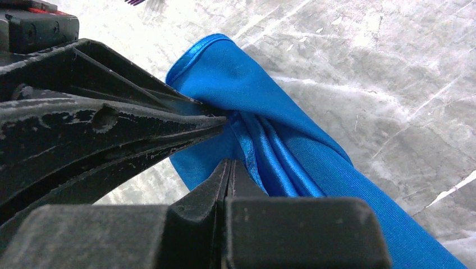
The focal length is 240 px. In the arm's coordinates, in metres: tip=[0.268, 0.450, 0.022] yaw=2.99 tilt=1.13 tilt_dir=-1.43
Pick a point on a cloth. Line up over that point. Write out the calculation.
Cloth: at (298, 163)
Where the gripper would land: (233, 163)
Offset right in the picture ≈ 0.042 m
Offset up in the picture ≈ -0.001 m
Picture right, in the arm's axes = (cos(yaw), sin(yaw)) = (cos(2.99), sin(2.99)) = (-0.989, 0.151)
Picture up, in the arm's axes = (-sin(yaw), cos(yaw)) = (-0.151, -0.989)
Move = offset right × picture right + offset up × picture up = 0.042 × (-0.989, 0.151) + (-0.001) × (-0.151, -0.989) = (-0.041, 0.007) m
Goal = tip + move = (0.268, 0.450) + (-0.041, 0.007) = (0.227, 0.457) m
Distance to move = √((-0.041)² + 0.007²) = 0.042 m
Lined up already (within 0.02 m)? 0.042 ≥ 0.02, so no
